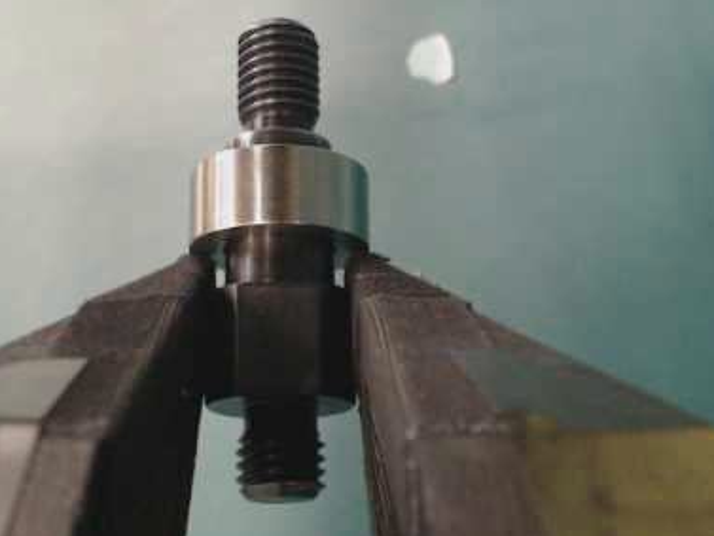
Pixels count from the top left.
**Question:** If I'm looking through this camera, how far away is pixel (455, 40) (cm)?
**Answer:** 32

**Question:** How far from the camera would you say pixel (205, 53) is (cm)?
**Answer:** 33

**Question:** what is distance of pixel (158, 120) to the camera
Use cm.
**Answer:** 32

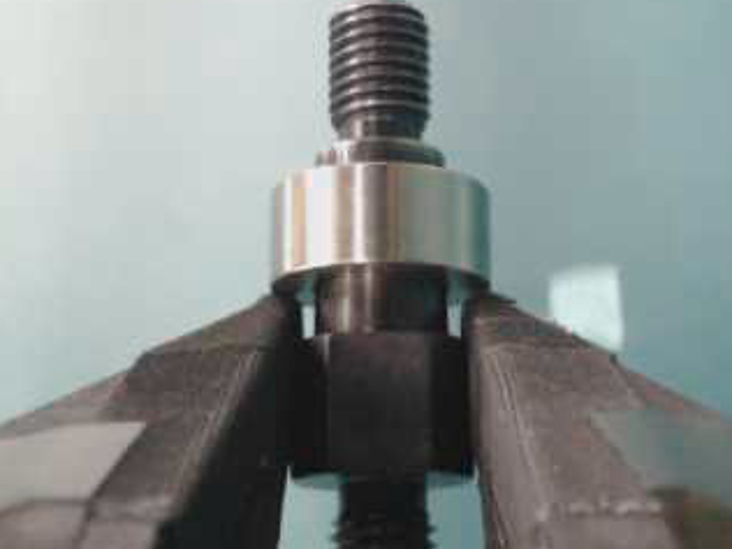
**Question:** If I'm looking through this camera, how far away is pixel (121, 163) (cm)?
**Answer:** 27

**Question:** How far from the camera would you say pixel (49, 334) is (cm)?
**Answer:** 25

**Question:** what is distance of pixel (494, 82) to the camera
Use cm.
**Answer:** 27

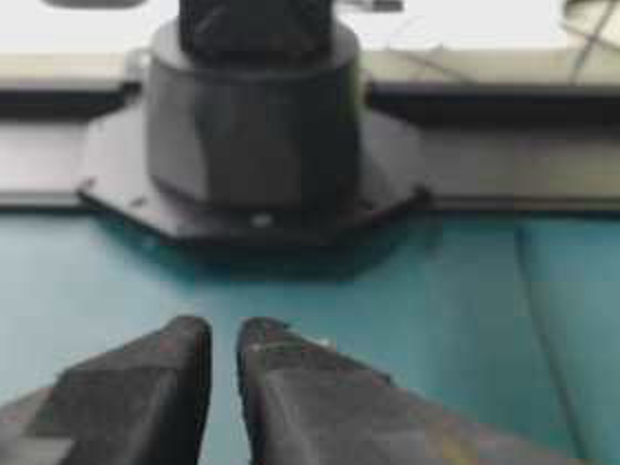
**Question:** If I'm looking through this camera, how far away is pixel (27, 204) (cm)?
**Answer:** 67

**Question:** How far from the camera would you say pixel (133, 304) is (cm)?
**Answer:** 60

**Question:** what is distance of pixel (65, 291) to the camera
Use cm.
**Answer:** 61

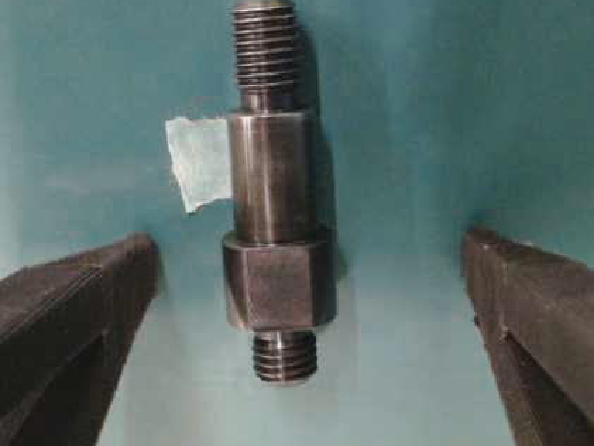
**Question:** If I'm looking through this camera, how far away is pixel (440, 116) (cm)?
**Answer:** 16

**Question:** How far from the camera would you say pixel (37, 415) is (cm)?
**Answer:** 13

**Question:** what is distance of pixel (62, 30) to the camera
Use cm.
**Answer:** 15

